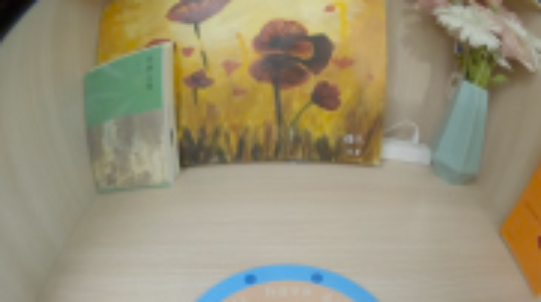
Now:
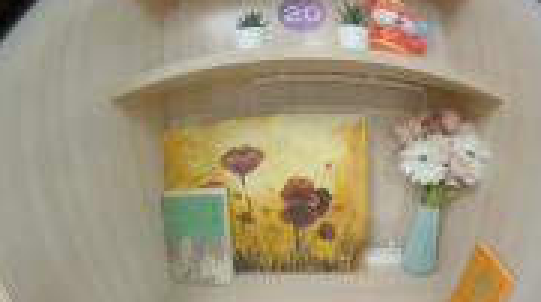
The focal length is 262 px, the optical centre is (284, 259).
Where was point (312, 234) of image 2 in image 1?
[302, 99]
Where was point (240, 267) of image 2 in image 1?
[188, 156]
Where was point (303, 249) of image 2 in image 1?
[288, 122]
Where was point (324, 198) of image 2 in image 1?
[322, 48]
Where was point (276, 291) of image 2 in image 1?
[242, 187]
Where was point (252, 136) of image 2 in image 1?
out of view
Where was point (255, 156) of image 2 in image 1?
out of view
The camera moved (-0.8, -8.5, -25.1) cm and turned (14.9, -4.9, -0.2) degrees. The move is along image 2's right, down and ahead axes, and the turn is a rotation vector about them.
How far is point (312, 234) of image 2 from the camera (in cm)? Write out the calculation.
In image 1: (302, 99)
Lens distortion: too large to triangulate
Depth by eye ≈ 63.7 cm
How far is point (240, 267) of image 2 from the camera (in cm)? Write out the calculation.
In image 1: (188, 156)
Lens distortion: too large to triangulate
Depth by eye ≈ 69.6 cm
